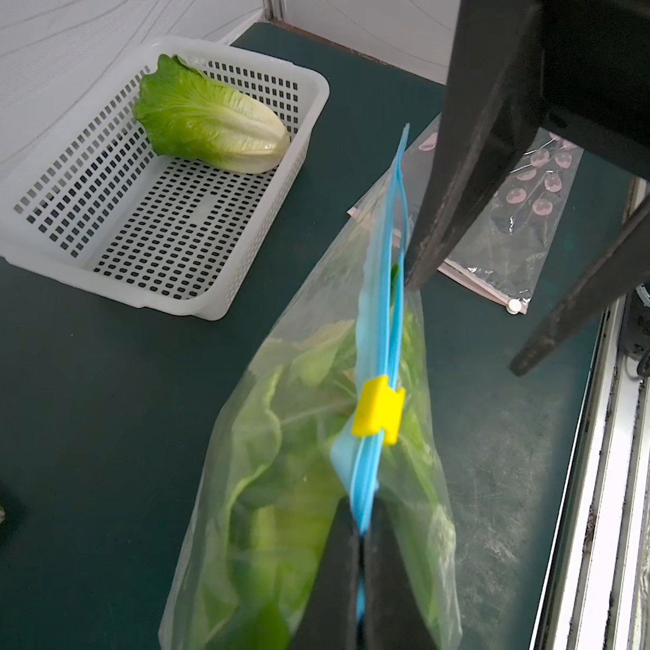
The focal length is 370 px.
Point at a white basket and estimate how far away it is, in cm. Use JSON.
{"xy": [70, 275], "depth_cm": 32.9}
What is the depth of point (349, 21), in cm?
70.7
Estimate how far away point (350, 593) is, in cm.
6.5
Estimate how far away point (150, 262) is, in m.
0.45
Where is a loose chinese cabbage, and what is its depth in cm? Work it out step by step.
Pixel: (212, 131)
Edge pixels: (188, 159), (230, 86)
Size in pixels = sqrt((230 - 188)**2 + (159 - 86)**2) = 84 px
Real size ~ 10.1 cm
Depth = focal length * real size / size in pixels = 370 * 10.1 / 84 = 44.5 cm
